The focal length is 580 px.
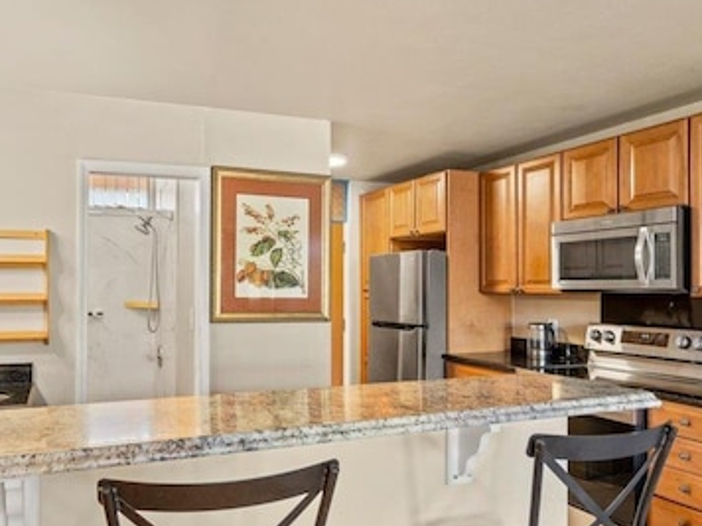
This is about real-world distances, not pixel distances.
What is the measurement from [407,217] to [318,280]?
1.42m

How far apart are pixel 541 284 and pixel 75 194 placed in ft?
9.51

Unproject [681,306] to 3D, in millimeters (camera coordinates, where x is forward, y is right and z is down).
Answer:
(3405, 1754, 247)

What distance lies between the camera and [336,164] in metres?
4.63

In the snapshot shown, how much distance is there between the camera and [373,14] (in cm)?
219

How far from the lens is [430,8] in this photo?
85.7 inches

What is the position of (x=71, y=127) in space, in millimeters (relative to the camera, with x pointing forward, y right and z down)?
(2897, -1480, -719)

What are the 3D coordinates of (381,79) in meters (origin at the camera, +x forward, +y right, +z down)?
(2.87, 0.13, -0.88)

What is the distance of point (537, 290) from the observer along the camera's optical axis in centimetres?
397

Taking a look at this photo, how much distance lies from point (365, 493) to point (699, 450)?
1.92 m

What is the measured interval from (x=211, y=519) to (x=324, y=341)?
2.13 m

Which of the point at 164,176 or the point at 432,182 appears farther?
the point at 432,182

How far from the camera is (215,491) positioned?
2.92 ft

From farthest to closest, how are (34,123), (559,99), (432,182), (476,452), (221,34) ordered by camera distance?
1. (432,182)
2. (559,99)
3. (34,123)
4. (221,34)
5. (476,452)

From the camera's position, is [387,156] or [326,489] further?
[387,156]

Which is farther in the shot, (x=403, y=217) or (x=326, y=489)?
(x=403, y=217)

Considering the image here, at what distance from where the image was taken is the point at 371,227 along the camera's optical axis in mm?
5171

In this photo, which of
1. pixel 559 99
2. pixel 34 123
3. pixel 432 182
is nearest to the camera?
pixel 34 123

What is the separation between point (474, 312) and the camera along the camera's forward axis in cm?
442

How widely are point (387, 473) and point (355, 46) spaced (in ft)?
5.64

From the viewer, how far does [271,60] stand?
101 inches

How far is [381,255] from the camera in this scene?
15.8 ft

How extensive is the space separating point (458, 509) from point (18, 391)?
82.7 inches
